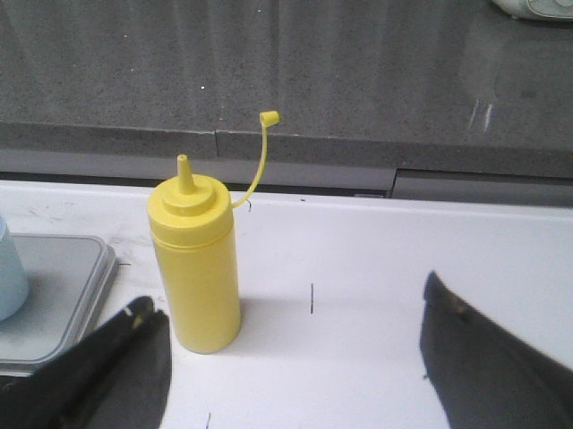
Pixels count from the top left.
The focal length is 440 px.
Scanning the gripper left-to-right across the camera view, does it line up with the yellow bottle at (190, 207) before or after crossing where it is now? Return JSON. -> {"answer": "before"}
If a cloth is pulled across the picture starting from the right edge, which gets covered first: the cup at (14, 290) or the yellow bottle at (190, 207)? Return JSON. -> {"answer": "the yellow bottle"}
